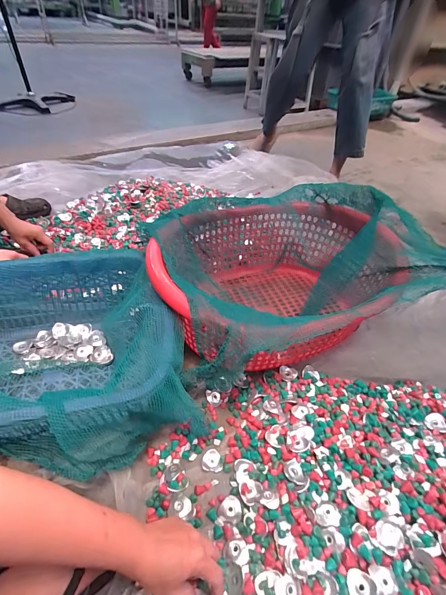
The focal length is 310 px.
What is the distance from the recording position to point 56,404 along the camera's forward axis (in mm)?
412

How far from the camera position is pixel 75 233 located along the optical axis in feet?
3.122

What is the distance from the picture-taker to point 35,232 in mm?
825

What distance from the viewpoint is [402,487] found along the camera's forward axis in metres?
0.453

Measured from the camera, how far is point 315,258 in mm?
855

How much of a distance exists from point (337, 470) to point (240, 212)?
568 millimetres

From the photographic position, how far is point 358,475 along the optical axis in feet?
1.584

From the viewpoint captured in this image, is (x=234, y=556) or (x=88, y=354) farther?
(x=88, y=354)

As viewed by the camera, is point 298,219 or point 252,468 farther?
point 298,219

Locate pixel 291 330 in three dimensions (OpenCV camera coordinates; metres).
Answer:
(0.108, 0.052, 0.490)

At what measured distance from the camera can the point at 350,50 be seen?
1.145 metres

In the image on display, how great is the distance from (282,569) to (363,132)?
1364 mm

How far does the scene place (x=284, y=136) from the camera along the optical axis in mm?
2127

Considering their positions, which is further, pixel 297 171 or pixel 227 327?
pixel 297 171

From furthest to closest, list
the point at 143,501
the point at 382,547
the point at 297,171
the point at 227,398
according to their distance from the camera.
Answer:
the point at 297,171 > the point at 227,398 > the point at 143,501 > the point at 382,547

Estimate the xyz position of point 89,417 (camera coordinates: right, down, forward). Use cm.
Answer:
(-18.1, 16.4, 42.2)

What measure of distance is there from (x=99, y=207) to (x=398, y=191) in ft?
4.663

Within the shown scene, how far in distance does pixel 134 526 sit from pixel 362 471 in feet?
1.127

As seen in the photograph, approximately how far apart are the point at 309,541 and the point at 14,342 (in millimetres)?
644

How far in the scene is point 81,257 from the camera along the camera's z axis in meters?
0.630

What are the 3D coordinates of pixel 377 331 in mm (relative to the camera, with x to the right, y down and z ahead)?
(343, 76, 687)

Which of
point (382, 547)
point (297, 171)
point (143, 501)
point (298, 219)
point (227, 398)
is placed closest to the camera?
point (382, 547)

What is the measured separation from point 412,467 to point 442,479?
4.2 cm
